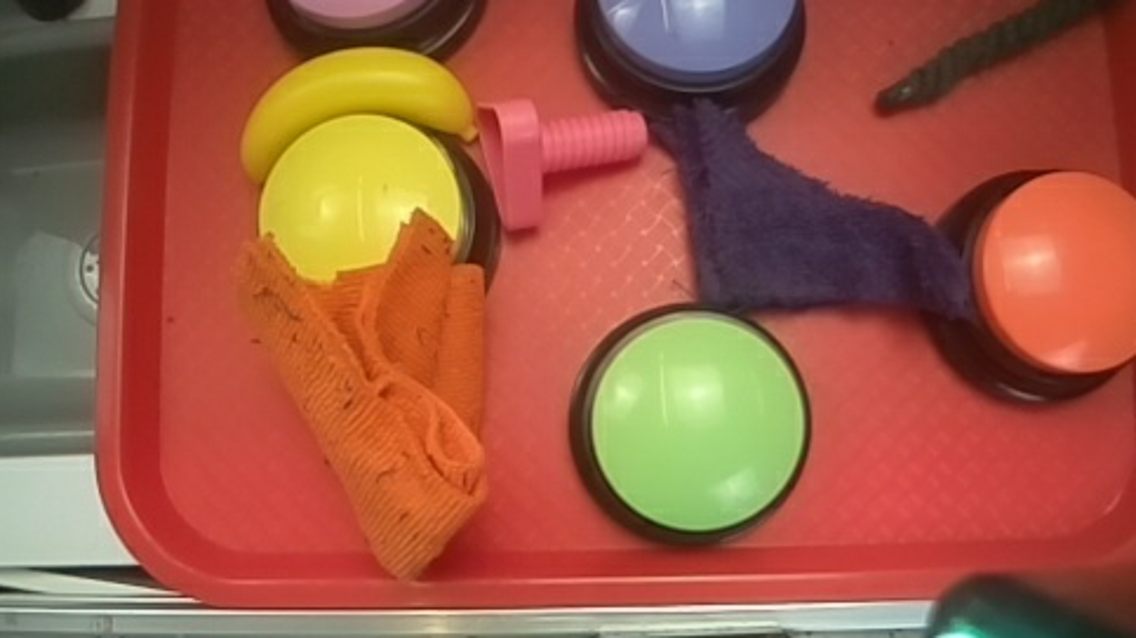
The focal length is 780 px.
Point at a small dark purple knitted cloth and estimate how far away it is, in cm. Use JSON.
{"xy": [793, 229], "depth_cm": 27.6}
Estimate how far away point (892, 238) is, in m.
0.27
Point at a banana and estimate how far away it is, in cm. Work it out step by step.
Position in the image: (361, 85)
Opposite edges: (246, 127), (458, 84)
Apparent size = √((458 - 246)² + (127 - 84)²) = 216 px
Actual size ≈ 7.8 cm
Distance = focal length × actual size / apparent size = 780 × 7.8 / 216 = 28.2 cm
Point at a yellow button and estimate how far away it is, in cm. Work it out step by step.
Position in the image: (361, 191)
Opposite edges: (260, 215), (455, 172)
Apparent size = √((455 - 260)² + (215 - 172)²) = 200 px
Actual size ≈ 6.8 cm
Distance = focal length × actual size / apparent size = 780 × 6.8 / 200 = 26.5 cm
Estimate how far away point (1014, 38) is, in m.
0.29
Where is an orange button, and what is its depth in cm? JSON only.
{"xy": [1068, 274], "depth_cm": 25.8}
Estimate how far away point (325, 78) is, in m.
0.26
